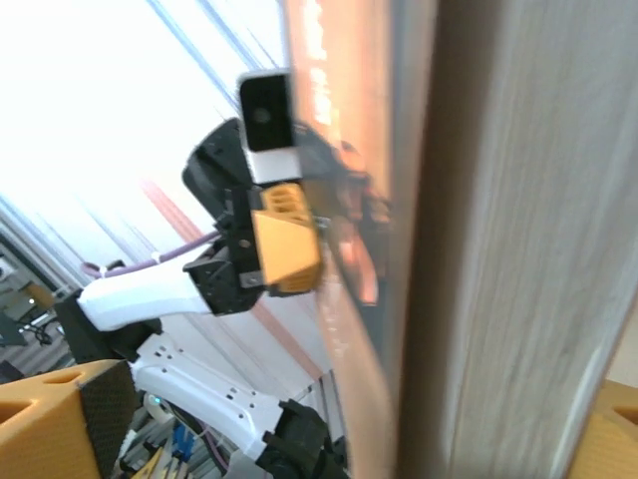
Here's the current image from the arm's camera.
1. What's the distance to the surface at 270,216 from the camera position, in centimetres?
17.5
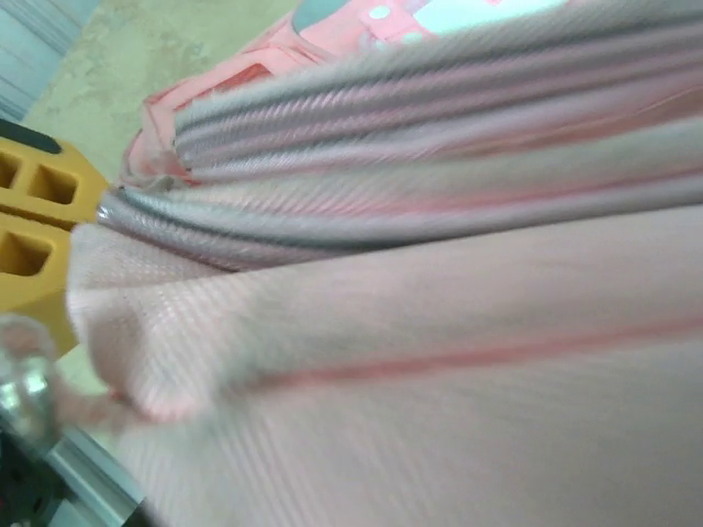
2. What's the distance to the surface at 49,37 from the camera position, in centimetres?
56.7
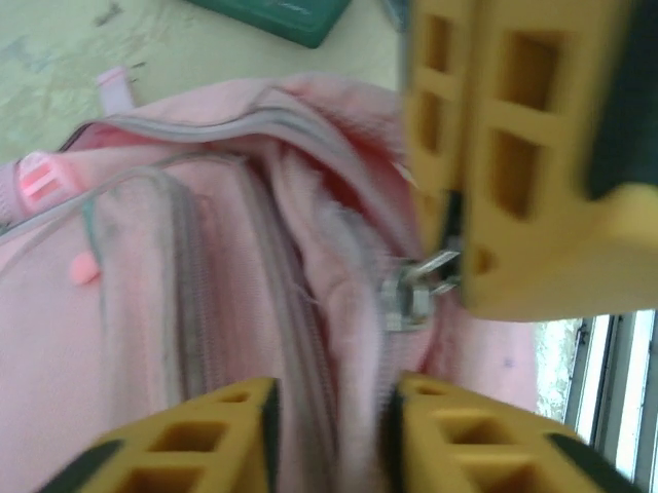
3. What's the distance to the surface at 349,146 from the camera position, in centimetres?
13.3
